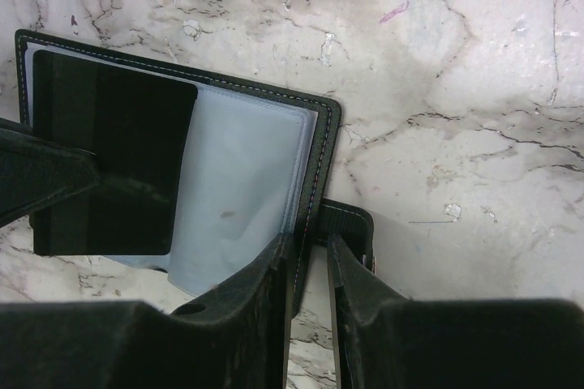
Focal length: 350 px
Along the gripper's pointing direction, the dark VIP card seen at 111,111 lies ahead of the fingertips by 33mm.
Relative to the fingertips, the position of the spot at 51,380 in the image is lower.
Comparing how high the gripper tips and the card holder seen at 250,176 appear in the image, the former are lower.
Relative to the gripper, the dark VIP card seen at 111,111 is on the left.
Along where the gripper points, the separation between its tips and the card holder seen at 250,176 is 18mm.
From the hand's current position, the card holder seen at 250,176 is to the left.
